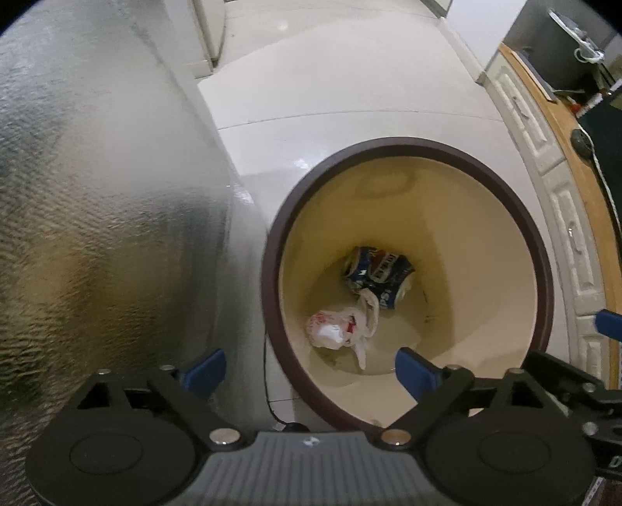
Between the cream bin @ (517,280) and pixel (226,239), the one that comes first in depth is the cream bin @ (517,280).
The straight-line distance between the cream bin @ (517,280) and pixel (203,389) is 274 mm.
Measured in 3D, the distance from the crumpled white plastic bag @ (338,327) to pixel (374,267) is 133 mm.
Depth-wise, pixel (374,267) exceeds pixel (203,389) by 305 mm.
